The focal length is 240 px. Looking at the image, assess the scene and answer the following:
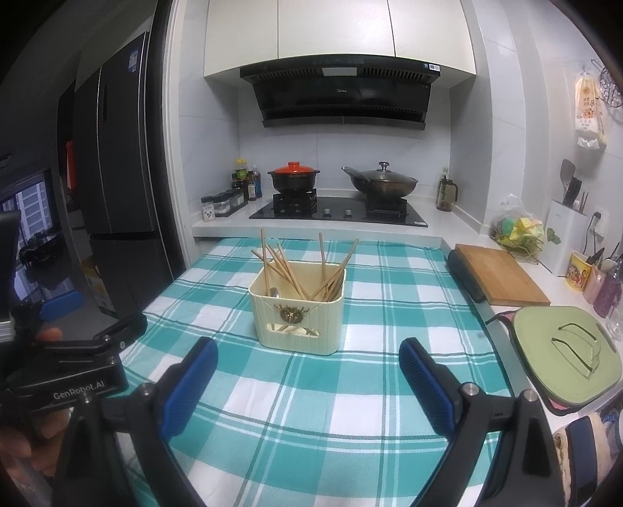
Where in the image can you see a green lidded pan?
[565, 350]

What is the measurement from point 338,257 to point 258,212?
1.543 ft

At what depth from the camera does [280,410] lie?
320mm

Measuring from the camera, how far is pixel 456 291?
0.57 metres

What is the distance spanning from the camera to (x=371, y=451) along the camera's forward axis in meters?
0.25

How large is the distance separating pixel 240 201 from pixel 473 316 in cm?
114.1

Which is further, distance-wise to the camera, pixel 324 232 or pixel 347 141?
pixel 347 141

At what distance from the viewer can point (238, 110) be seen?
1183 mm

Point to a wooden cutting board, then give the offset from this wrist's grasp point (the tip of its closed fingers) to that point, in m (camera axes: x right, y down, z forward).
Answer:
(502, 278), offset (0.505, -0.015, 0.340)

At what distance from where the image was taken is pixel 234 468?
0.23 meters

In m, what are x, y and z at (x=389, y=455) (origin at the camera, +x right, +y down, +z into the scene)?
(0.113, 0.254, 0.242)

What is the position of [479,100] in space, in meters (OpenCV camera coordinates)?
(0.738, -0.723, 0.620)

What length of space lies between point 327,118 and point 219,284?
1.03 m

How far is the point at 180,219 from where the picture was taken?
2.917 ft

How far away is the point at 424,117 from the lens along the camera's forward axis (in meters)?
0.94

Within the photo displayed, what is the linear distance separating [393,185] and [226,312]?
0.79m

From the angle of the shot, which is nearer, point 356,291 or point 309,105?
point 356,291

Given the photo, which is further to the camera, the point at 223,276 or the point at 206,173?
the point at 206,173

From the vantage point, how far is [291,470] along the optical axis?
9.14 inches

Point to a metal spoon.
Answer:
(274, 292)
